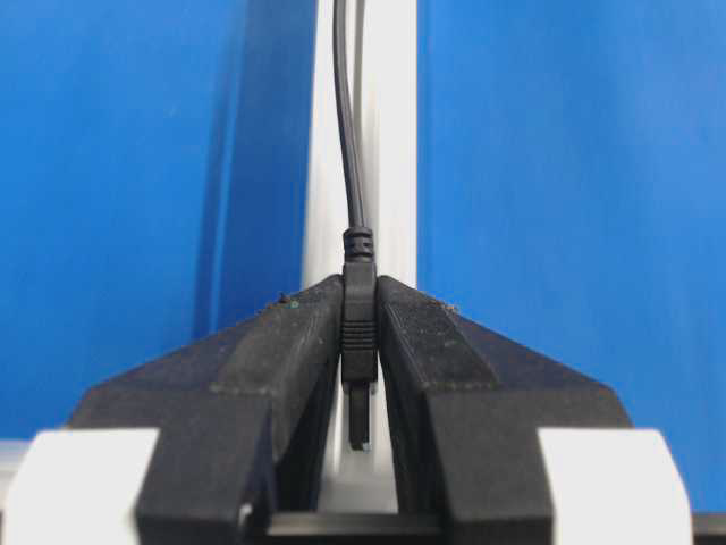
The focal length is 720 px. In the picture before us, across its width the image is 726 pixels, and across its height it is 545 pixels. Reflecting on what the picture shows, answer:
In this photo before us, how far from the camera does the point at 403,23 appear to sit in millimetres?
231

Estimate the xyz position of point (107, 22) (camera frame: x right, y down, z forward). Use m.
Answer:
(-0.079, -0.080, 0.234)

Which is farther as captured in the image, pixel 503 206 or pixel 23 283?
pixel 503 206

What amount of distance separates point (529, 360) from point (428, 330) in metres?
0.02

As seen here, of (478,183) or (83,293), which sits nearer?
(83,293)

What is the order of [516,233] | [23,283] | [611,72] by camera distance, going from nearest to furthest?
[23,283]
[516,233]
[611,72]

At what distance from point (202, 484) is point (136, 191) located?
0.542 ft

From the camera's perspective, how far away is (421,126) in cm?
23.5

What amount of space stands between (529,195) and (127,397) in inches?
7.12

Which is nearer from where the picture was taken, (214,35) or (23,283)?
(23,283)

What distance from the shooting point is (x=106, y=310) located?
20.0 cm

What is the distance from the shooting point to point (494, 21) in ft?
0.83

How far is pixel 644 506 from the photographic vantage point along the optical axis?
0.06 m

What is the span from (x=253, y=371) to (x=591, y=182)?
0.600ft

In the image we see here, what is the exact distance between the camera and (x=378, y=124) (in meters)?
0.21

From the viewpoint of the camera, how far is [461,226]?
224 millimetres

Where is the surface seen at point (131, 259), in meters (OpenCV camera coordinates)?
(-0.063, -0.002, 0.207)

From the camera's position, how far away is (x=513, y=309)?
21.7 cm

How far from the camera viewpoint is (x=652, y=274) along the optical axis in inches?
8.93

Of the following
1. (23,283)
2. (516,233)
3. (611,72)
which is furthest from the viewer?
(611,72)

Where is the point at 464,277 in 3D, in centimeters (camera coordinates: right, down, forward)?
(3.5, 0.3, 21.8)

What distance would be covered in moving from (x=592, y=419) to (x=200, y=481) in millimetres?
37
